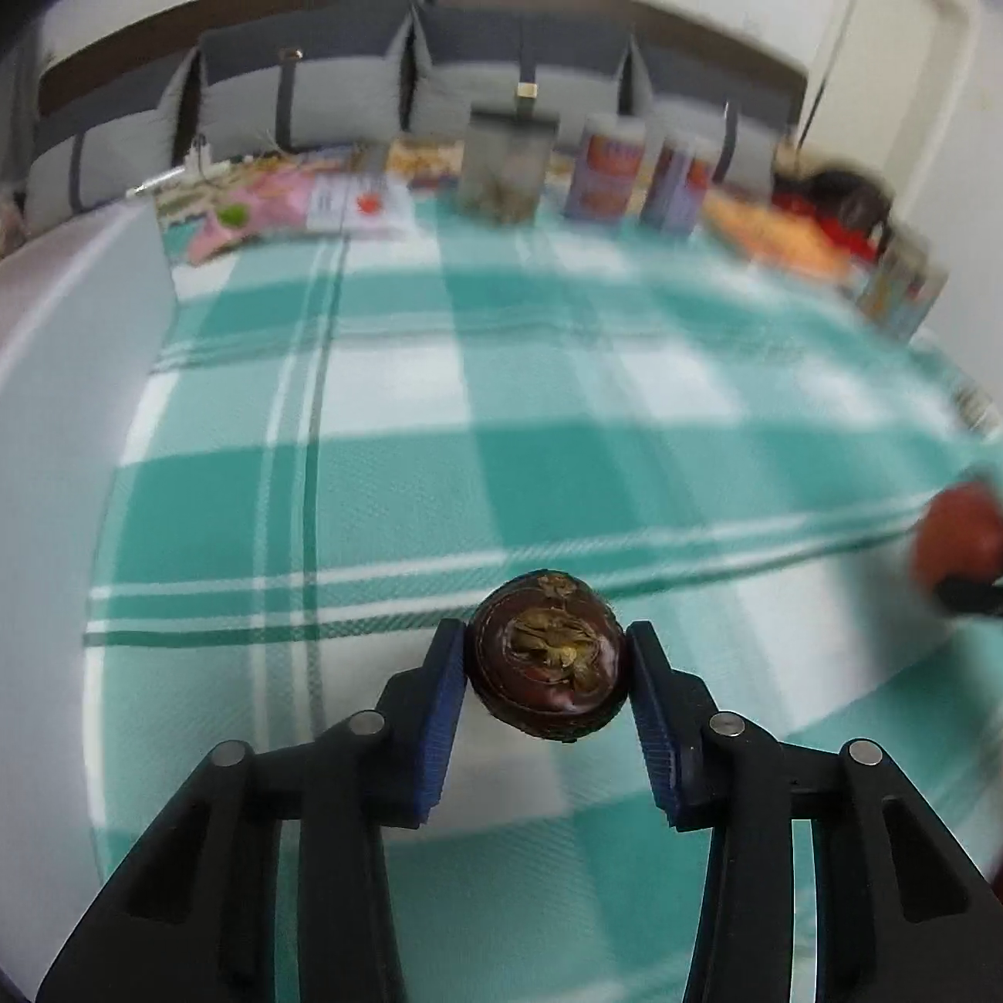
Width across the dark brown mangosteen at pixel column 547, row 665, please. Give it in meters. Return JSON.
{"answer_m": 0.038}
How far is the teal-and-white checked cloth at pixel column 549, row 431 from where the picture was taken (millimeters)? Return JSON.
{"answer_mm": 236}
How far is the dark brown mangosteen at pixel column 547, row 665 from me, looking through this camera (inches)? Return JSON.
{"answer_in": 4.0}
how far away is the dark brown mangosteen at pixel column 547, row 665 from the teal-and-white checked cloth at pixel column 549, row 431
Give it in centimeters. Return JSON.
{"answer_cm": 15.4}
